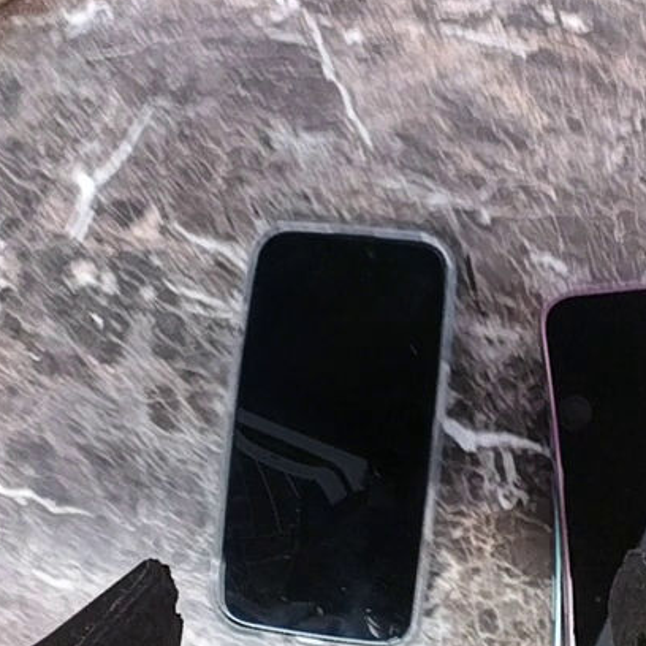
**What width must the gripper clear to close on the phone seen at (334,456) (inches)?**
2.9 in

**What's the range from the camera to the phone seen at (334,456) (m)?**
0.180 m

